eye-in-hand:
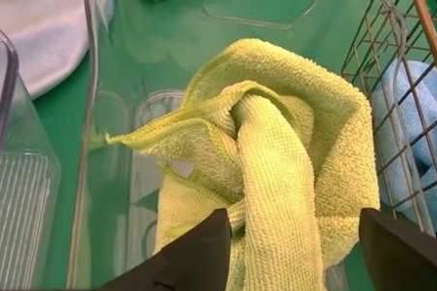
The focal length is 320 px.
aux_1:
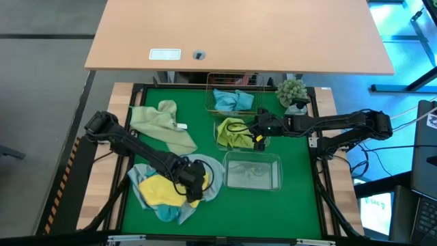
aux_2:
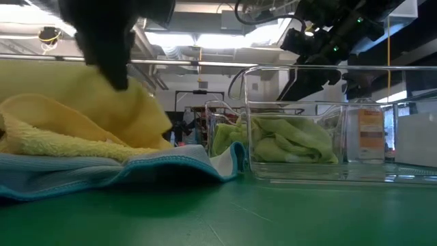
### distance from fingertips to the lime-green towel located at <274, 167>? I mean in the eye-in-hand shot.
roughly 4.3 cm

